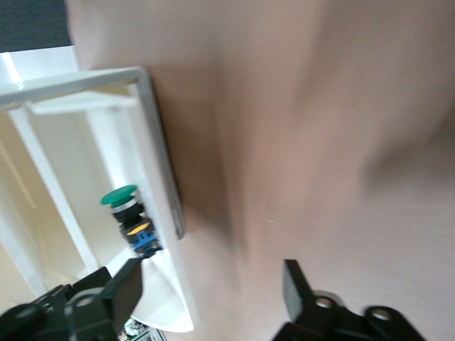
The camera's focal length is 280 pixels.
Question: The gripper should point straight at the button at pixel <128, 213>. How far must it move in each in-plane direction? (in millimetres) Reply in plain English.
Answer: Jog 104 millimetres left and 5 millimetres up.

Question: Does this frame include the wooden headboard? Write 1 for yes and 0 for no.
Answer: 0

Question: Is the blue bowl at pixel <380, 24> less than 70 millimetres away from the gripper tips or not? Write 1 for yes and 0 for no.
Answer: I don't see any blue bowl in this image.

